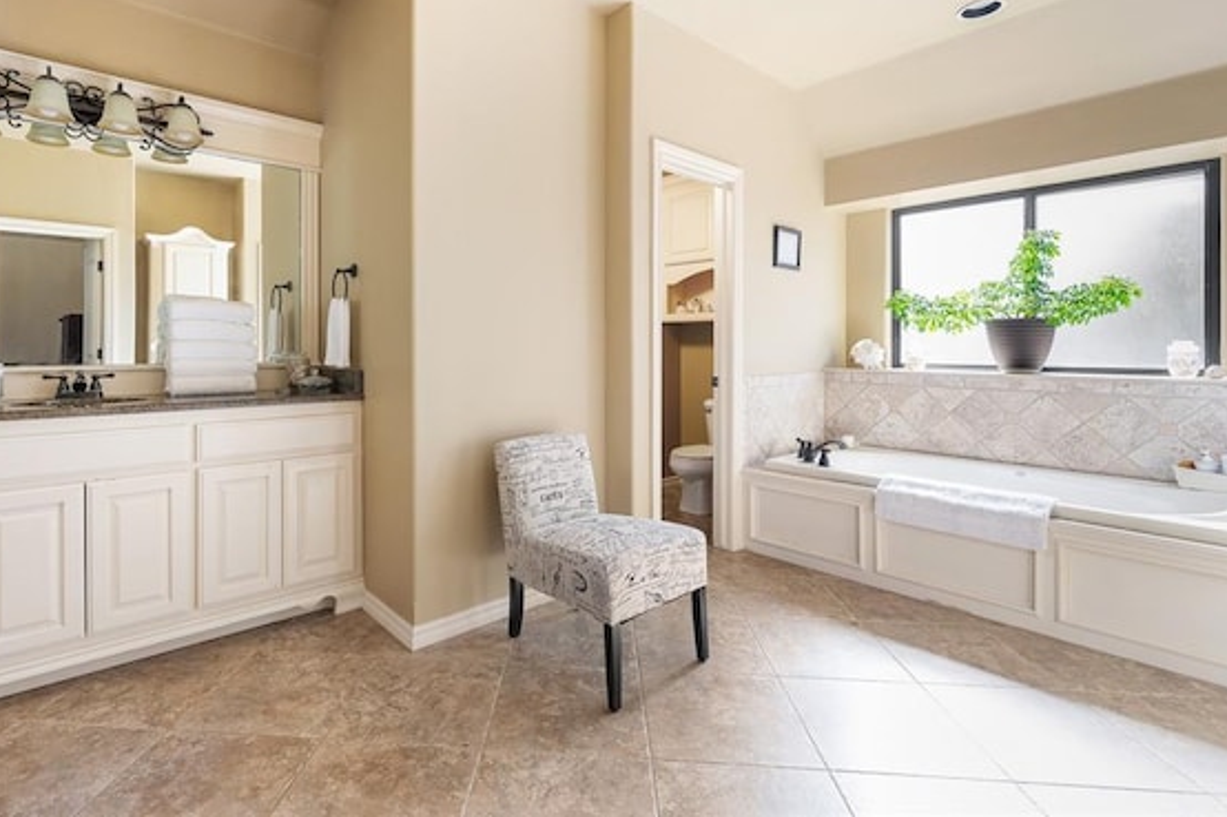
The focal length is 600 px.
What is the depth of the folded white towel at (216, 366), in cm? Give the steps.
Edge pixels: (165, 366), (256, 366)
True span ≈ 39.0 cm
Span in pixels = 256 − 165 = 91 px
Depth = focal length × true span ÷ span in pixels = 600 × 39.0 ÷ 91 = 257.1 cm
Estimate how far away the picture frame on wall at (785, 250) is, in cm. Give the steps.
Edge pixels: (787, 226), (786, 270)
True span ≈ 27.7 cm
Span in pixels = √((787 − 786)² + (270 − 226)²) = 44 px
Depth = focal length × true span ÷ span in pixels = 600 × 27.7 ÷ 44 = 377.7 cm
